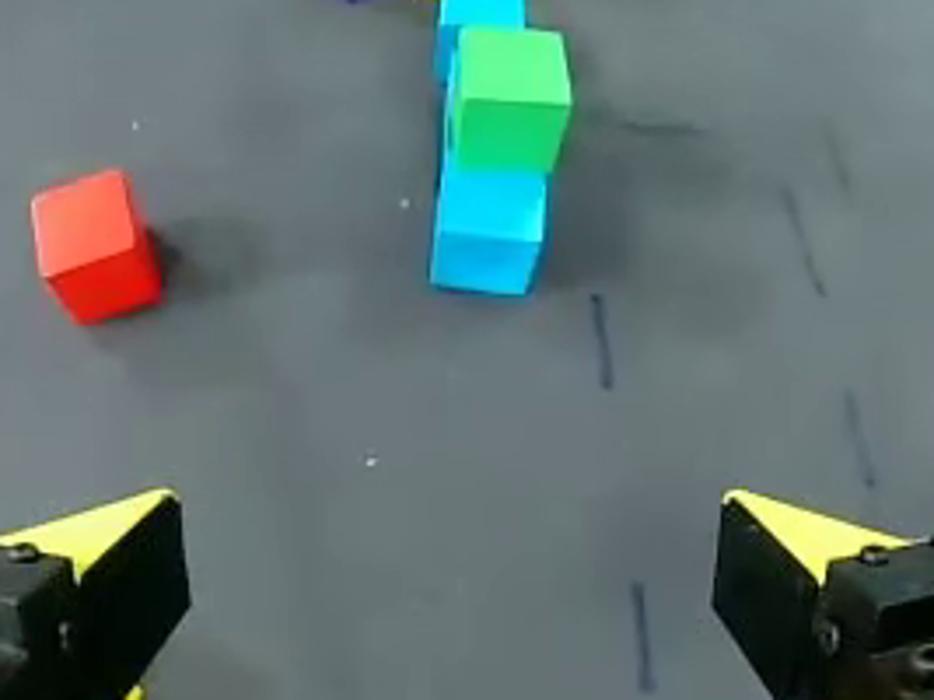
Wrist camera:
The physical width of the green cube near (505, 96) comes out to 3 cm.
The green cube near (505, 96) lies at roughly 19 cm from the camera.
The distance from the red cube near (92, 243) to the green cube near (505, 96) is 12 cm.
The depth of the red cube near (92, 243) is 19 cm.
